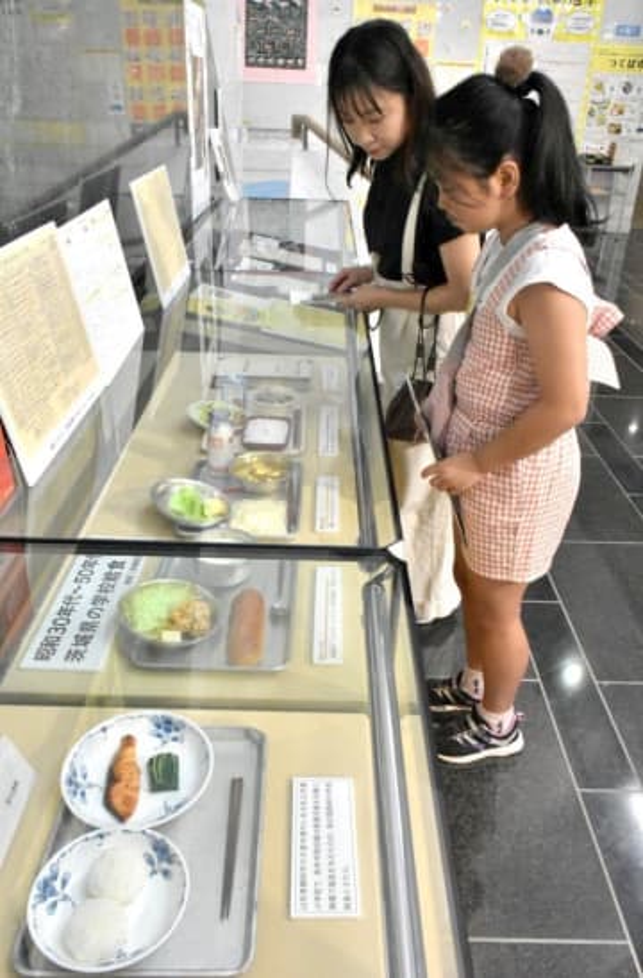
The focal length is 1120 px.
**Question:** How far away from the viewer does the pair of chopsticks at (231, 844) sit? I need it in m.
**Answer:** 1.394 meters

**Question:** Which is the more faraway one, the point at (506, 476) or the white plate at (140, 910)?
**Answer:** The point at (506, 476)

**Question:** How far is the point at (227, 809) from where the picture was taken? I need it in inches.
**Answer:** 56.7 inches

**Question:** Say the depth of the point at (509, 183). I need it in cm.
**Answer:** 175.3 centimeters

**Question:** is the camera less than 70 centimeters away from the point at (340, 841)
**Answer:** No

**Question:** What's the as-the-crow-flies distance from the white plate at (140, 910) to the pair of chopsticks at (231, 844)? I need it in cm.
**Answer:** 14.5 centimeters

